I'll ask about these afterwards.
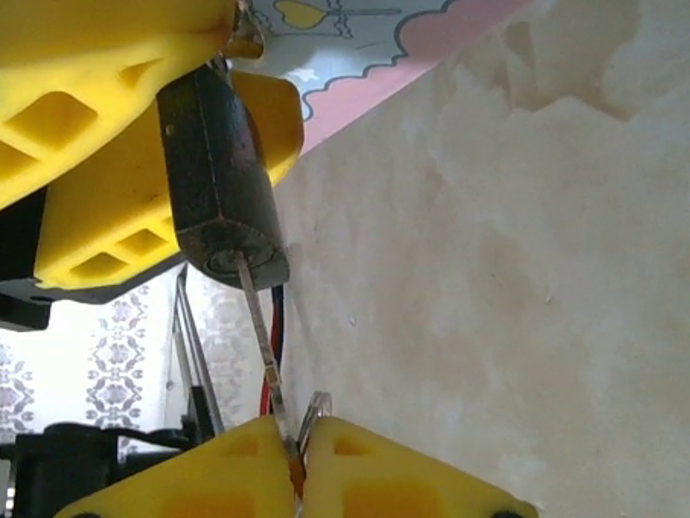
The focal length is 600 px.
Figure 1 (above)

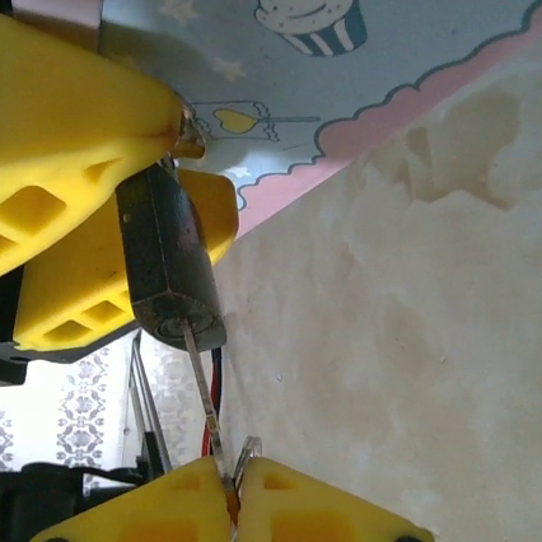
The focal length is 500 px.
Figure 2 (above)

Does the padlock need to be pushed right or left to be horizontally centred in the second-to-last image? right
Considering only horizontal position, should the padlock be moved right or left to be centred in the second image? right
